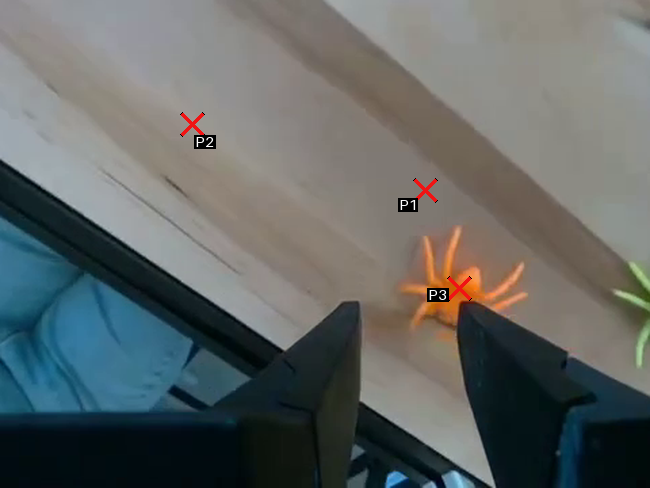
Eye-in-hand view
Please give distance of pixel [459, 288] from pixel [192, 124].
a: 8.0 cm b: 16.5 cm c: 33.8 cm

a

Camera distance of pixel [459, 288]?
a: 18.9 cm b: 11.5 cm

b

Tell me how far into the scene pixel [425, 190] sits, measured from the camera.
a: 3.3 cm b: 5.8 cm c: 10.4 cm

c

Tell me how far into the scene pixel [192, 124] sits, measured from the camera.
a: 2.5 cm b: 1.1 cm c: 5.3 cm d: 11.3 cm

d

